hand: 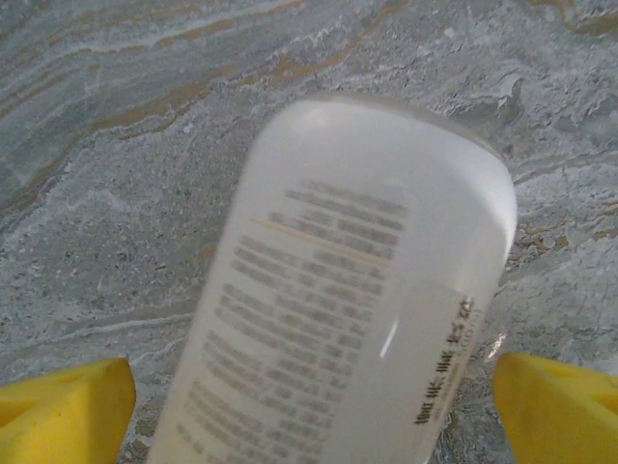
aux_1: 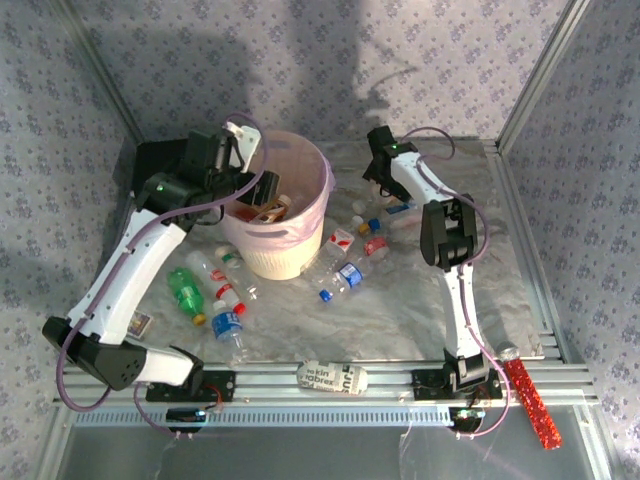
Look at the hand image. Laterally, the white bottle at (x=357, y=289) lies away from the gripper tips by 7 mm to the right.
